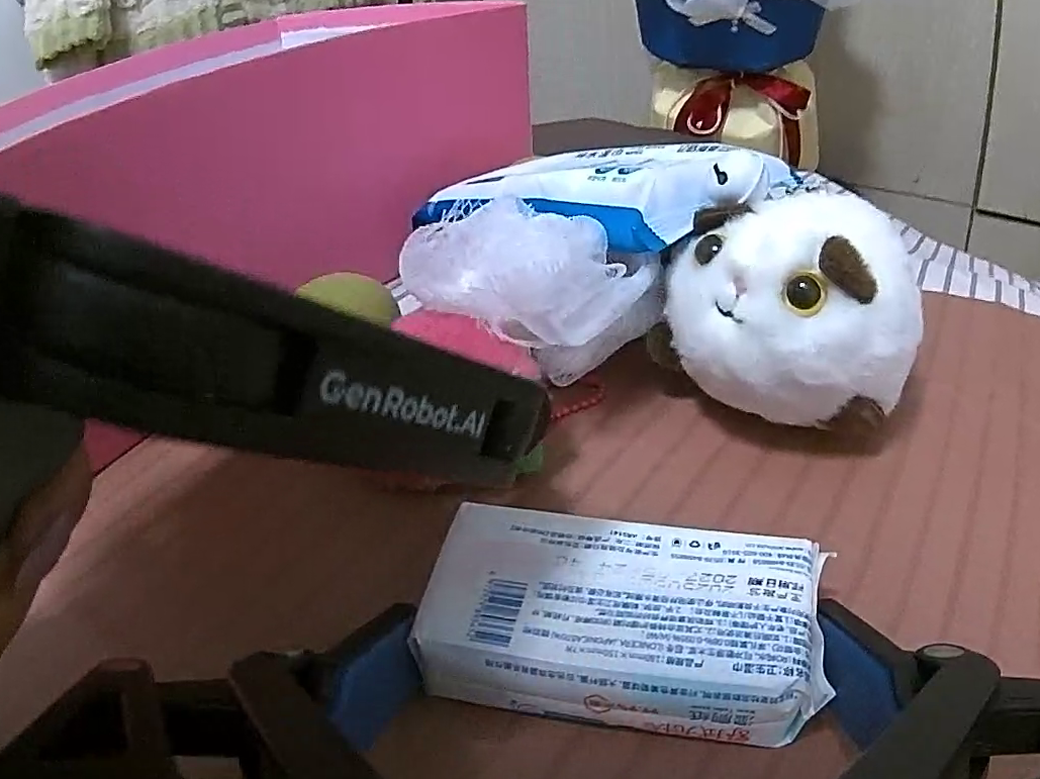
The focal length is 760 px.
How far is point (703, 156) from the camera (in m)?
0.23
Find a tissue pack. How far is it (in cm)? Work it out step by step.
Position in the image: (617, 621)
Edge pixels: (419, 603), (824, 648)
Size in pixels = sqrt((824 - 419)**2 + (648 - 603)**2) = 407 px
Real size ~ 7.1 cm
Depth = focal length * real size / size in pixels = 760 * 7.1 / 407 = 13.3 cm
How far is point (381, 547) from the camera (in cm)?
18.4
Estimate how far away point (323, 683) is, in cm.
9.6
